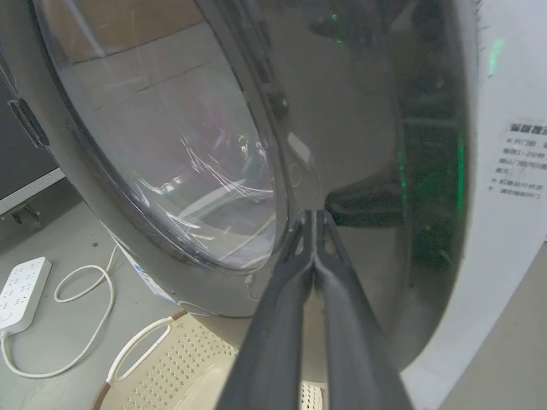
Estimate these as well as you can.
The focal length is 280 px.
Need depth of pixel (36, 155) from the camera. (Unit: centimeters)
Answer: 95.4 cm
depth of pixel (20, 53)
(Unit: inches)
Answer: 11.9 in
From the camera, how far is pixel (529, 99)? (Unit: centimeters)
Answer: 12.5 cm
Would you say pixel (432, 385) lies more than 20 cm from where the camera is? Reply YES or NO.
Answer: YES
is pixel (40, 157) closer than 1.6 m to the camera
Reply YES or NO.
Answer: YES
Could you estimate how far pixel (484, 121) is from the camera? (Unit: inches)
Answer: 5.6 in
